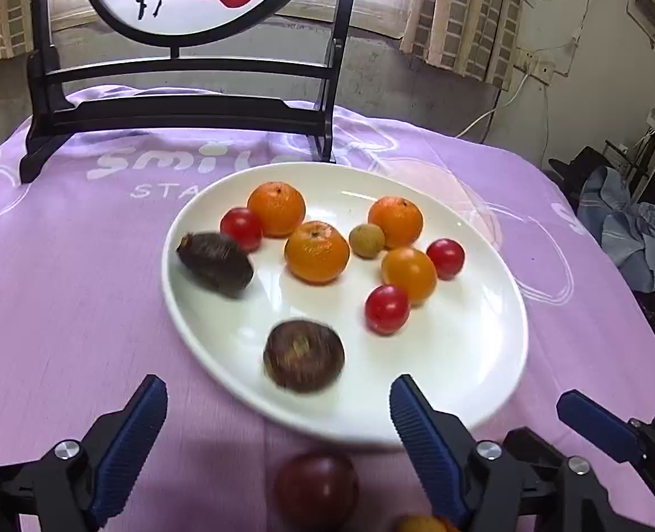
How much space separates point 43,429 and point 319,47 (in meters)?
1.012

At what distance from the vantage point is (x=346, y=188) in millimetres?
314

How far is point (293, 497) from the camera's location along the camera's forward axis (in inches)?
4.54

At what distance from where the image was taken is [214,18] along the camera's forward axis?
262mm

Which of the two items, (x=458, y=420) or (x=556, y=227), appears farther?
(x=556, y=227)

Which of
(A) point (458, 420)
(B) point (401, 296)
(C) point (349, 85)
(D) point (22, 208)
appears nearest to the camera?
(A) point (458, 420)

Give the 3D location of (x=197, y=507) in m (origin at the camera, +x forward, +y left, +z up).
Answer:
(0.123, 0.057, -0.112)

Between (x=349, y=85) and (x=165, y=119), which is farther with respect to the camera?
(x=349, y=85)

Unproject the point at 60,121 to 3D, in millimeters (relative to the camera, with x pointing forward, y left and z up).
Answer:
(303, 315, 188)

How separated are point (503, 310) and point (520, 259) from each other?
115 mm

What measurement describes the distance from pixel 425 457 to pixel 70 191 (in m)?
0.349

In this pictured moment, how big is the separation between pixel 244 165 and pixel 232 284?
0.181m

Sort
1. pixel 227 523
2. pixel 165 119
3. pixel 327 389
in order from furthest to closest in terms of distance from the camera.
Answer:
1. pixel 165 119
2. pixel 327 389
3. pixel 227 523

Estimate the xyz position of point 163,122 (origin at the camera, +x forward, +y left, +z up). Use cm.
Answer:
(34.0, 18.0, 16.9)

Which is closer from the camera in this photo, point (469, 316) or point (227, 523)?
point (227, 523)

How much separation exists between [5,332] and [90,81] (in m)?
0.948

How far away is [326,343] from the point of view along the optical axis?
17.4cm

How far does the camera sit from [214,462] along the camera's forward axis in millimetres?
142

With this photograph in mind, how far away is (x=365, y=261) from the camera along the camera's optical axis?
26.6 centimetres

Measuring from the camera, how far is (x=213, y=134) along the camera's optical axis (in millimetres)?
379

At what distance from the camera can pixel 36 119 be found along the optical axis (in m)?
0.268

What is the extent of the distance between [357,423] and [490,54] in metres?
0.964

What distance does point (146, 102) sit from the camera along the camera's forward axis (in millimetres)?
325
